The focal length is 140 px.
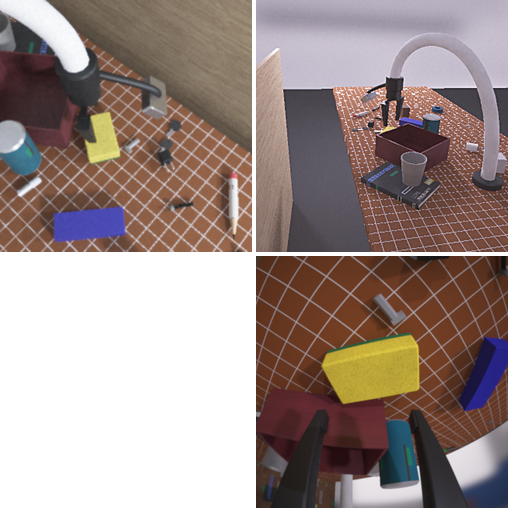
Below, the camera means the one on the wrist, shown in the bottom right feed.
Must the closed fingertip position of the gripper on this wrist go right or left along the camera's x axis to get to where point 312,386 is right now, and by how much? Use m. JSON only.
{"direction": "left", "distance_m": 0.088}

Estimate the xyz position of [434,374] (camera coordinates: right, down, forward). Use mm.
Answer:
(75, -10, 194)

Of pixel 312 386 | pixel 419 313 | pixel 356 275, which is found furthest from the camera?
pixel 312 386

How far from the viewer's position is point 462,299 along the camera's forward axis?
0.12m

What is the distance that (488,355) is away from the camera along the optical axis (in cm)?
15.2

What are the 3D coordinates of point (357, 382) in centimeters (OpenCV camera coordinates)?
(-2.6, 0.1, 15.1)

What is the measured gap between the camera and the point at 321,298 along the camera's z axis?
0.371 feet

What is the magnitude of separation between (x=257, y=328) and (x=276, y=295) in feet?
0.17

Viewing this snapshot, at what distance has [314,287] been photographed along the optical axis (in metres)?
0.10

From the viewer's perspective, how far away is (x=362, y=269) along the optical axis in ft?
0.33

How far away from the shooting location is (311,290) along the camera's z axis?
4.15 inches

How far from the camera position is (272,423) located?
0.468 feet

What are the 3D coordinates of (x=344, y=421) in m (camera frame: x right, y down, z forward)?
(-0.048, 0.051, 0.177)

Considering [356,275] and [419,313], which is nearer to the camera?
[356,275]

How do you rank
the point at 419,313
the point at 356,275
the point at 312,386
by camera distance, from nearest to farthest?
the point at 356,275 → the point at 419,313 → the point at 312,386

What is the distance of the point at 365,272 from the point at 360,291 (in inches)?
0.79

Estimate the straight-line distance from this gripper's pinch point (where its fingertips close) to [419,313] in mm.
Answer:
113

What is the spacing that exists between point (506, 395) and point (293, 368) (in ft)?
1.46

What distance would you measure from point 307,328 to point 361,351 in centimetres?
6.7

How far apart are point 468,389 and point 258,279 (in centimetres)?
32.0

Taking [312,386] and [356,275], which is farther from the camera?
[312,386]

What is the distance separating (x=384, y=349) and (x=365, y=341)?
0.03 meters

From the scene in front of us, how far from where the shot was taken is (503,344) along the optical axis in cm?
14.5

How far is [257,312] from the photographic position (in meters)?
0.10

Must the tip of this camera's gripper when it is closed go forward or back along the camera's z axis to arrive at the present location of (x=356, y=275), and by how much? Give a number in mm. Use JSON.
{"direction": "back", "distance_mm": 22}
